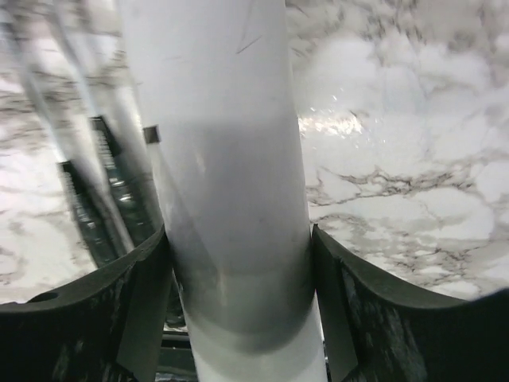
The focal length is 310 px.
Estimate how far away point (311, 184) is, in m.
0.244
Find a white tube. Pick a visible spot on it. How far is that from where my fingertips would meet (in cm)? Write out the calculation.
Where the fingertips would meet: pixel (243, 234), depth ≈ 14.9 cm
White tube: pixel (209, 64), depth ≈ 9.8 cm
Forward = object depth − fingertip depth = 9.8 − 14.9 = -5.1 cm
Right of the fingertips ≈ -0.9 cm
Down from the fingertips ≈ -6.0 cm
Total distance = √(forward² + right² + down²) = √((-5.1)² + (-0.9)² + (-6.0)²) = 7.9 cm
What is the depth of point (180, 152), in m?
0.106
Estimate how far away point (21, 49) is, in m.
0.202
